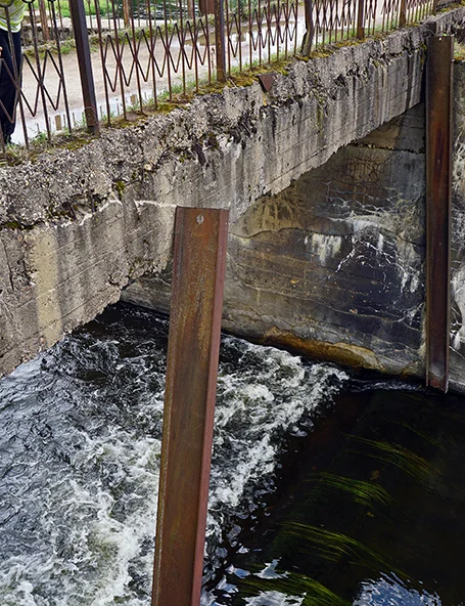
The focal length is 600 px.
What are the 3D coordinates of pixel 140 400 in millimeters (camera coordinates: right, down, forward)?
(-1187, 1251, 7813)

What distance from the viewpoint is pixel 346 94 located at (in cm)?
564

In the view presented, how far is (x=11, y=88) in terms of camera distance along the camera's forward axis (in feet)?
10.7

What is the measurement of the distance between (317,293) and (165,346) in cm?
248

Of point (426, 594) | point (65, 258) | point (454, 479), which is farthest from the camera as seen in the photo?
point (454, 479)

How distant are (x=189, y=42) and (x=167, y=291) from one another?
3.90 m

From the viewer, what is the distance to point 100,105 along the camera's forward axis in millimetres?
4210

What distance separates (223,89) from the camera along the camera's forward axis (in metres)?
4.24

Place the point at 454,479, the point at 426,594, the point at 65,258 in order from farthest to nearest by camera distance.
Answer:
1. the point at 454,479
2. the point at 426,594
3. the point at 65,258

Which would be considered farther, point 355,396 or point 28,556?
point 355,396

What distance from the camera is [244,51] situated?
6.24m

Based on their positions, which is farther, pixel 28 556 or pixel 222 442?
pixel 222 442

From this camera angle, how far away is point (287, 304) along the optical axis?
337 inches

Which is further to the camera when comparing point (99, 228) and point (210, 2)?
point (210, 2)

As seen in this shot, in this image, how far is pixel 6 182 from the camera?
279 centimetres

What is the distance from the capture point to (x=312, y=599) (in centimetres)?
549

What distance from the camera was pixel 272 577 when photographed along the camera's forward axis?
18.7 ft

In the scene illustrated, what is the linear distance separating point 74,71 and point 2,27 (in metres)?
3.09

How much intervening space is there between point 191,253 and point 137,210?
101 cm

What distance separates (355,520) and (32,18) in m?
5.47

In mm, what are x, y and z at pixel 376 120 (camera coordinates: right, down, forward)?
(1526, -1933, 6268)

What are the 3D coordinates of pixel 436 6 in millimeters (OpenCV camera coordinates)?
(2670, -3862, 7646)

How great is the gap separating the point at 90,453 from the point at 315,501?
256cm
